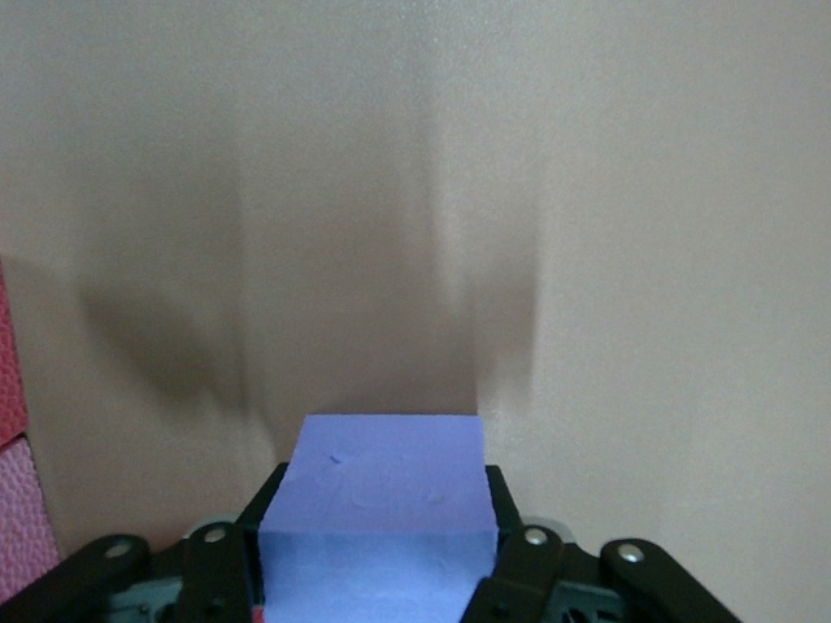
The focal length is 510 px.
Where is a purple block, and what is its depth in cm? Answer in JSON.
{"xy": [379, 526], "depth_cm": 11.8}
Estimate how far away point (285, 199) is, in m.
0.152
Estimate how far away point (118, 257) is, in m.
0.154
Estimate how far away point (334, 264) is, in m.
0.158
